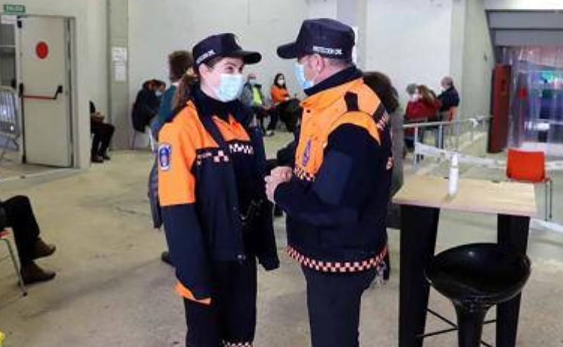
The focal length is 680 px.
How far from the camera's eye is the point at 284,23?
13193 millimetres

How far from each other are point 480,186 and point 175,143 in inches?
57.0

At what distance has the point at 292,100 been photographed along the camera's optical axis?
497 inches

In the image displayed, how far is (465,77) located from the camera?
12.8 meters

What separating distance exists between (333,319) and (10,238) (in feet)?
12.1

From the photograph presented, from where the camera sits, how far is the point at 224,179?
235cm

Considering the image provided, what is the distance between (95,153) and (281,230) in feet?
13.0

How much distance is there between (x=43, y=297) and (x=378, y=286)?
206cm

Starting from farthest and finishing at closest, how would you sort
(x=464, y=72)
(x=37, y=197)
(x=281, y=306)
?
(x=464, y=72), (x=37, y=197), (x=281, y=306)

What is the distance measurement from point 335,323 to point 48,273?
273 centimetres

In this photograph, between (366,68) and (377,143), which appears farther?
(366,68)

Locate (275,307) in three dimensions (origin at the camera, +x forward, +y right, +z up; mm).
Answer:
(3998, -38, -789)

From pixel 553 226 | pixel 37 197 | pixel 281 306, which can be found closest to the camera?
pixel 281 306

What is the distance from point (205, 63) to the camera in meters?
2.38

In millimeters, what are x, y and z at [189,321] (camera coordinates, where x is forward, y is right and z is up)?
(2461, -332, -534)

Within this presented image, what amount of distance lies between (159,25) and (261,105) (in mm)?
2555

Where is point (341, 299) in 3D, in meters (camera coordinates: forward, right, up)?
(2.21, 0.19, -0.41)

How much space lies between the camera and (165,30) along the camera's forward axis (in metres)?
10.3

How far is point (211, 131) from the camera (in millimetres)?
2357

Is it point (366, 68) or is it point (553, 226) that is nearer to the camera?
point (553, 226)

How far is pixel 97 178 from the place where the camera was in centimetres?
772

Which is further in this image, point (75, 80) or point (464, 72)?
point (464, 72)

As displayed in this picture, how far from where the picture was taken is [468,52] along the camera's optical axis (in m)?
12.7
